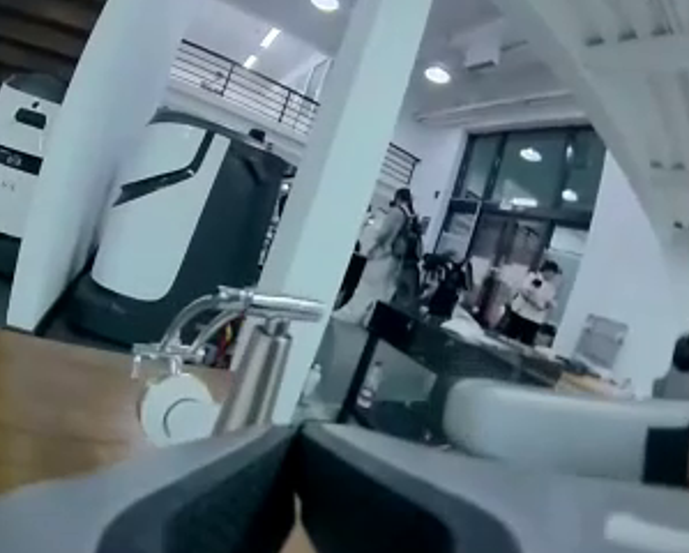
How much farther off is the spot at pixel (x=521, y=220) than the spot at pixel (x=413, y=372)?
about 458 cm
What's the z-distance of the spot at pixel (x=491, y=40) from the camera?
about 478 cm
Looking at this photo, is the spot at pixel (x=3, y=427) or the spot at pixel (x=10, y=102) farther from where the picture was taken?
the spot at pixel (x=10, y=102)
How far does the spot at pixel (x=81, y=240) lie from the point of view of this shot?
about 139 cm
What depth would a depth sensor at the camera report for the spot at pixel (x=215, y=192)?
about 128 cm
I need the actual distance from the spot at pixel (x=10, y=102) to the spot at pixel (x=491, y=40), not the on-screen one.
about 621 cm
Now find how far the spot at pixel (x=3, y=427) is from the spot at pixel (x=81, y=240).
about 151 cm
